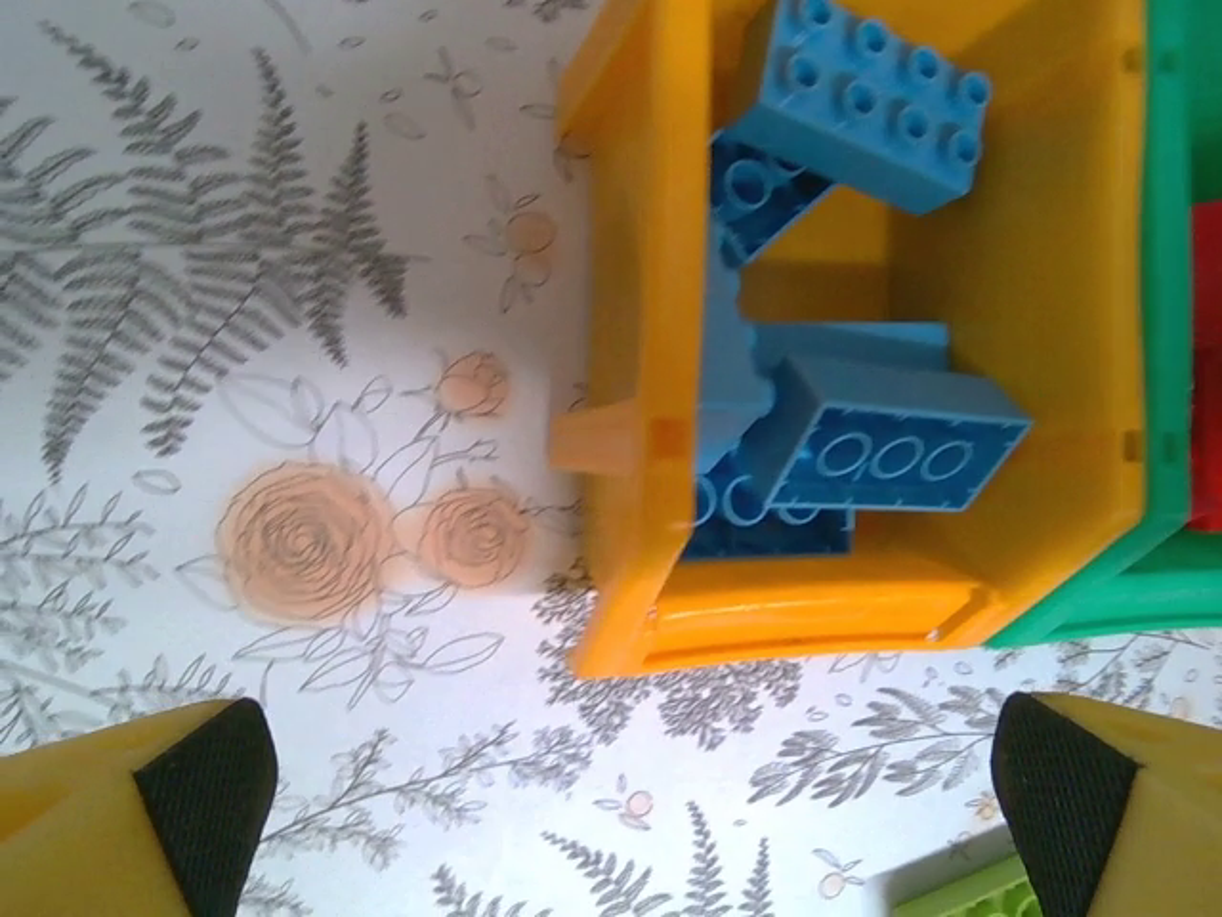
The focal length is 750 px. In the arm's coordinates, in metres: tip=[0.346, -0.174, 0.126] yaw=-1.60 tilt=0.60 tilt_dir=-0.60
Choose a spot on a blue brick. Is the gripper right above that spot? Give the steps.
Blue brick: at (850, 104)
Going straight down, the gripper lands at: (485, 608)
Offset right in the picture ≈ 0.076 m
Offset up in the picture ≈ 0.121 m
Picture right, in the arm's axes = (cos(yaw), sin(yaw)) = (cos(-1.60), sin(-1.60)) = (-0.029, -1.000)
Picture up, in the arm's axes = (-sin(yaw), cos(yaw)) = (1.000, -0.029)
Move = offset right × picture right + offset up × picture up = 0.076 × (-0.029, -1.000) + 0.121 × (1.000, -0.029) = (0.119, -0.080) m
Goal = tip + move = (0.346, -0.174) + (0.119, -0.080) = (0.465, -0.254) m
Length of the move = √(0.119² + (-0.080)²) = 0.143 m
Lined up (within 0.02 m)? 0.143 ≥ 0.02, so no
